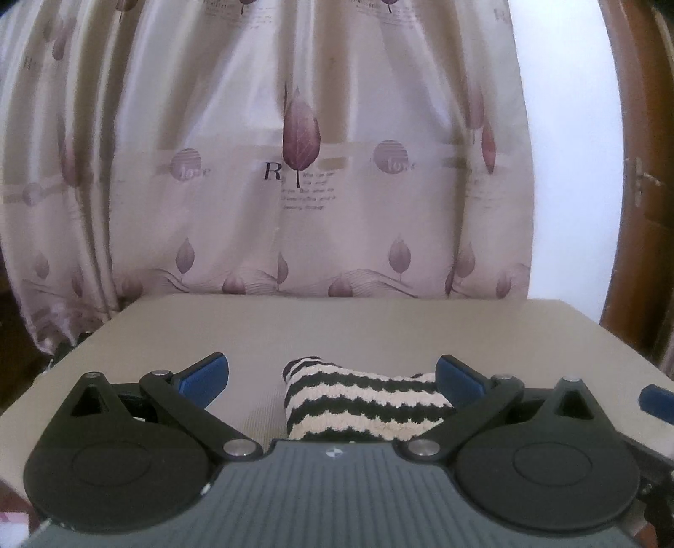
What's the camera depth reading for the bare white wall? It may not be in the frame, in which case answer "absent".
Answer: 637 mm
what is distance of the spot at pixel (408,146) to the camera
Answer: 626 mm
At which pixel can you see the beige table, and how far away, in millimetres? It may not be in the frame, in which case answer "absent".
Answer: (379,329), 571 mm
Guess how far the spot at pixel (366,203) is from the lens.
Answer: 662 mm
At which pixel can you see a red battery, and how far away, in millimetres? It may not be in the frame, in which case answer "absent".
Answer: absent
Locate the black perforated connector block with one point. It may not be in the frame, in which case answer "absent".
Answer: absent
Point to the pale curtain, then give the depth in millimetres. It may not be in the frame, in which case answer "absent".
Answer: (295,169), 585 mm
